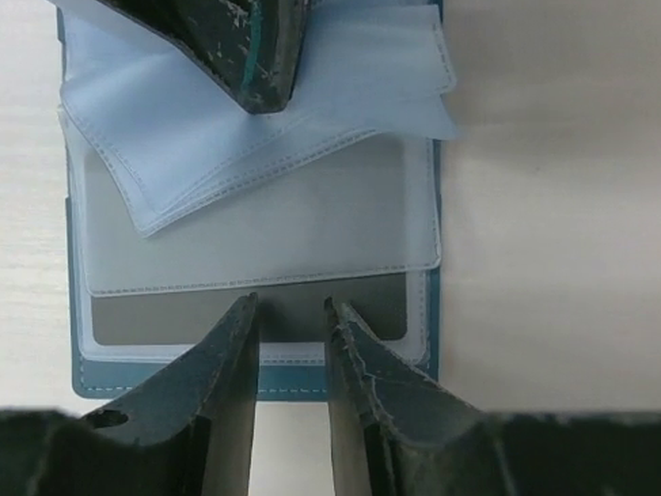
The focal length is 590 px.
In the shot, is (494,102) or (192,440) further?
(494,102)

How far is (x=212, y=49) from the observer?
0.126m

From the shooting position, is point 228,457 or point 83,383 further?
point 83,383

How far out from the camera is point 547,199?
159 millimetres

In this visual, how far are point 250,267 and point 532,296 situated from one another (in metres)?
0.077

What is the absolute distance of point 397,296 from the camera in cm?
16.0

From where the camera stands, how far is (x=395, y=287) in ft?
0.526

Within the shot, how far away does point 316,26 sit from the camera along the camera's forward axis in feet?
0.486

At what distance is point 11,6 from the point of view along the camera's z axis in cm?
15.8

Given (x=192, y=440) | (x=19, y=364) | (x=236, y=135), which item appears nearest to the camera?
(x=192, y=440)

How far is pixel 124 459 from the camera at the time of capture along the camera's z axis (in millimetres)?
43

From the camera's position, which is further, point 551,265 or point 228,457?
point 551,265

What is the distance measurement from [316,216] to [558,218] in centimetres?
6.4

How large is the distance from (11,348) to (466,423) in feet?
0.497

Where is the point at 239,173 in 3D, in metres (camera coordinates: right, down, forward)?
(-0.024, -0.020, 0.154)

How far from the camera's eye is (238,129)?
0.153 metres

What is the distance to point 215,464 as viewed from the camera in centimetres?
7.0

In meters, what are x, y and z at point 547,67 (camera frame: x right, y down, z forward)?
(0.056, -0.047, 0.154)

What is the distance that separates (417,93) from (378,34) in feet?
0.058

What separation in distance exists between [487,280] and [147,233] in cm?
9.4

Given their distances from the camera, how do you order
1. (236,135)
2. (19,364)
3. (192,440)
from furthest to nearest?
(19,364), (236,135), (192,440)

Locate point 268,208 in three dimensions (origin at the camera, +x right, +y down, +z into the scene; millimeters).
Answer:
(-17, -11, 157)

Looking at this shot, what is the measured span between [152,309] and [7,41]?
8.7cm
